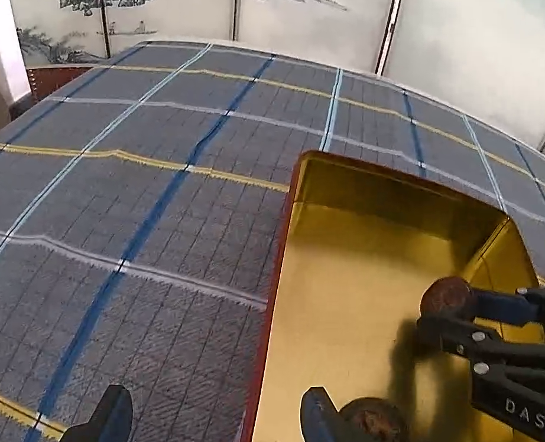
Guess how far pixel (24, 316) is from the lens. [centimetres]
17.5 centimetres
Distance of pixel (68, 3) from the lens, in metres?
1.053 metres
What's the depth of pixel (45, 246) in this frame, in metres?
0.216 metres
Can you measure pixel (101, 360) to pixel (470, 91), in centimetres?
96.8 centimetres
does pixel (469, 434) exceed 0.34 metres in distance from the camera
no
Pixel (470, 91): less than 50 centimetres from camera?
no
